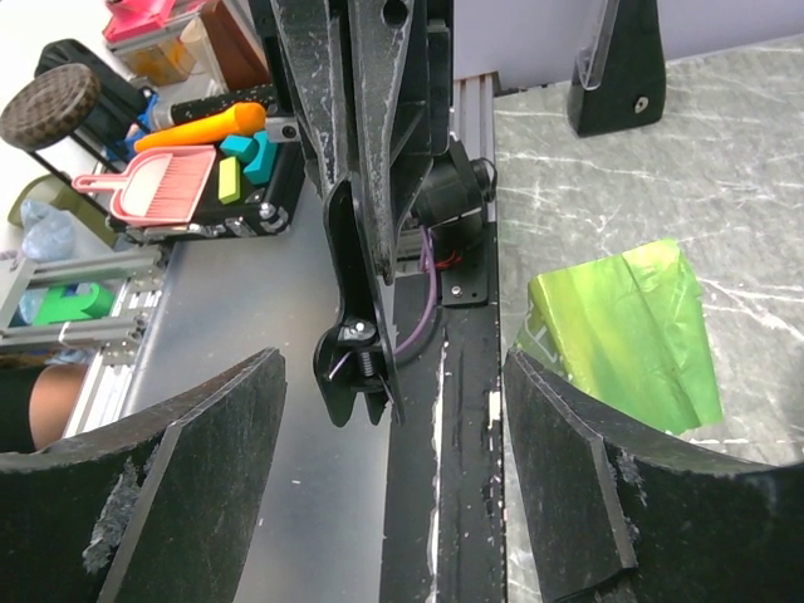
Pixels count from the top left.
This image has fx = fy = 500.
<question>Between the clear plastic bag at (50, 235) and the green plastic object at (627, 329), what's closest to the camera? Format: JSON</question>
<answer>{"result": "green plastic object"}</answer>
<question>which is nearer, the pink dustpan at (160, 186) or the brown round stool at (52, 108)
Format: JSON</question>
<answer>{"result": "pink dustpan"}</answer>
